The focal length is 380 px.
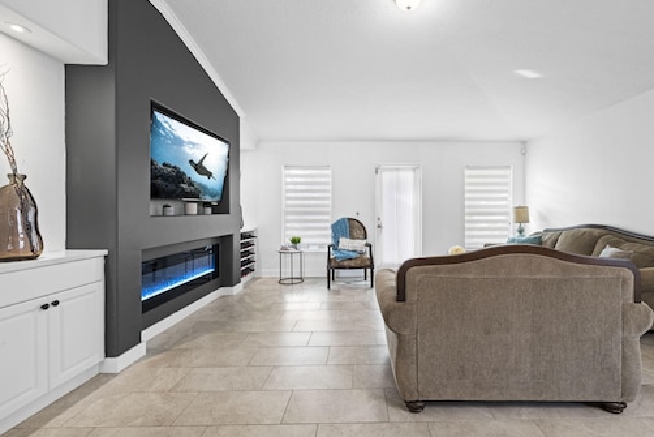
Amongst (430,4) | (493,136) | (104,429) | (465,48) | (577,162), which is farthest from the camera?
(493,136)

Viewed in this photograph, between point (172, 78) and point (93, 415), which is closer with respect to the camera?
point (93, 415)

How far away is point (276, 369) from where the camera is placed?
3006 mm

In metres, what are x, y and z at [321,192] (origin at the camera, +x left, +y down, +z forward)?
(0.08, -0.49, 7.06)

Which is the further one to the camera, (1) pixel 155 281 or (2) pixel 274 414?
(1) pixel 155 281

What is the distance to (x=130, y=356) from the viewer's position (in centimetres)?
326

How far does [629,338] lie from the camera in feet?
6.86

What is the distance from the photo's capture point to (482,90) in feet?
15.6

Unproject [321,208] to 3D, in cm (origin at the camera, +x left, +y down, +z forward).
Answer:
(8, -20, 707)

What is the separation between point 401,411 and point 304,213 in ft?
16.5

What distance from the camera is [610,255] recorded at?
3.55m

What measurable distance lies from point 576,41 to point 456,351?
3160 millimetres

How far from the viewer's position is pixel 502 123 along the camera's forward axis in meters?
5.81

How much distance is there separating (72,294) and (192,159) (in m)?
2.02

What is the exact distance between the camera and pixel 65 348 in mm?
2695

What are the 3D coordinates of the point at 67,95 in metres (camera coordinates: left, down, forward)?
(1.95, -0.94, 3.08)

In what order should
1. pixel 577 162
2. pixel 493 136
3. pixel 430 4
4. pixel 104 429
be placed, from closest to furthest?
pixel 104 429, pixel 430 4, pixel 577 162, pixel 493 136

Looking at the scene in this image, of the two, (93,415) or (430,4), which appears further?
(430,4)

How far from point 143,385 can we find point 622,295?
3.16 metres

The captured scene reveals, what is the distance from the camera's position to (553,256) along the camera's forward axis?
2103mm

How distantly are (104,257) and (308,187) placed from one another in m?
4.30

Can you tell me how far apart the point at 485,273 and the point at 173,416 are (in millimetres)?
2019

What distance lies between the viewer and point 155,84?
142 inches
